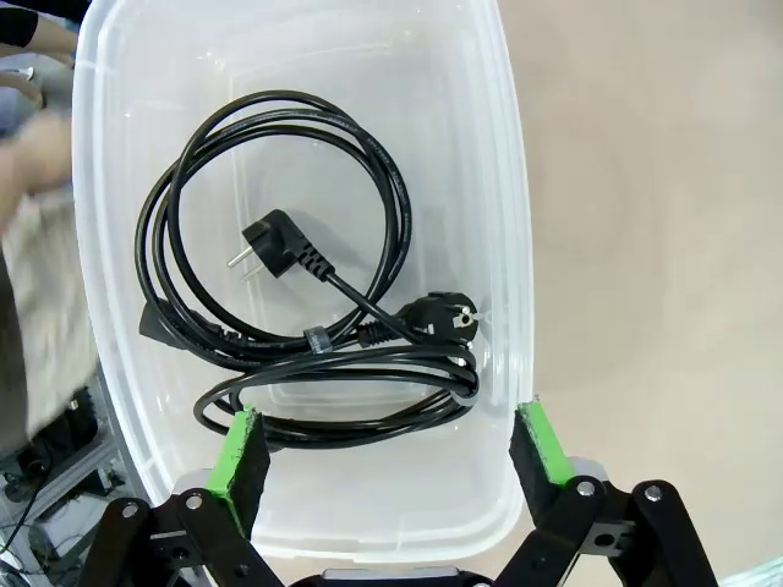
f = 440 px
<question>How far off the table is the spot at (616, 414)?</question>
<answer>Its height is 0.0 cm.</answer>
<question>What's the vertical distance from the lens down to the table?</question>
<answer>It's 28.9 cm up.</answer>
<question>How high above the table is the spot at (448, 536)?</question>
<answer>It's 11.1 cm up.</answer>
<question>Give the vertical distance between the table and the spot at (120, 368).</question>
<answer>It's 11.2 cm up.</answer>
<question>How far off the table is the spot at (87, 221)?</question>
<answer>Its height is 11.7 cm.</answer>
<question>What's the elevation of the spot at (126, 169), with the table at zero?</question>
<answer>It's 8.3 cm up.</answer>
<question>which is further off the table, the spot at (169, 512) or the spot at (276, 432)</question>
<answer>The spot at (169, 512) is higher.</answer>
